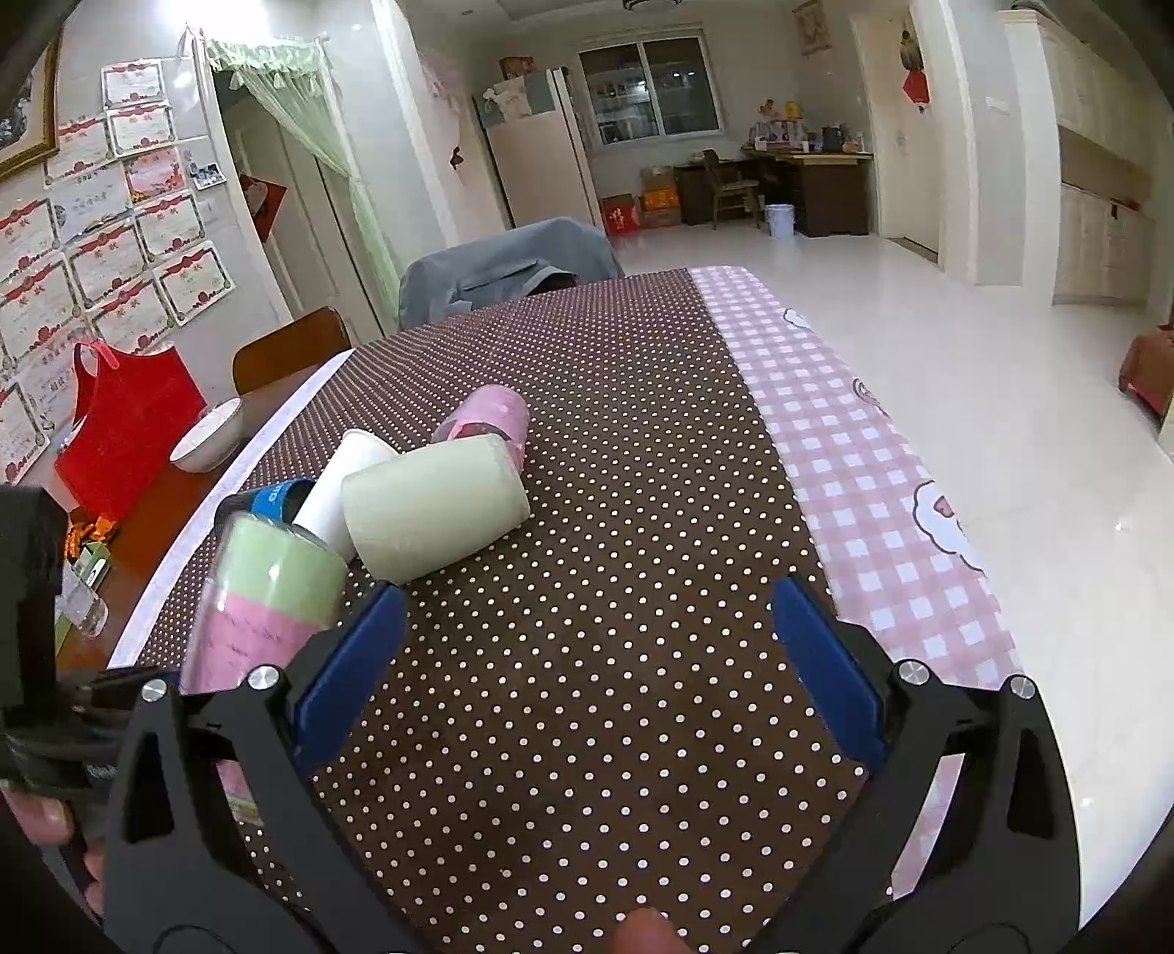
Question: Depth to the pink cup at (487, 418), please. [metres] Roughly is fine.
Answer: The distance from the camera to the pink cup at (487, 418) is 0.31 m.

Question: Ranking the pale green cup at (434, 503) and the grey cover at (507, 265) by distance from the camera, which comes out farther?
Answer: Ranking the pale green cup at (434, 503) and the grey cover at (507, 265) by depth, the farther comes out as the grey cover.

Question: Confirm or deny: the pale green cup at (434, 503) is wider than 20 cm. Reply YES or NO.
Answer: NO

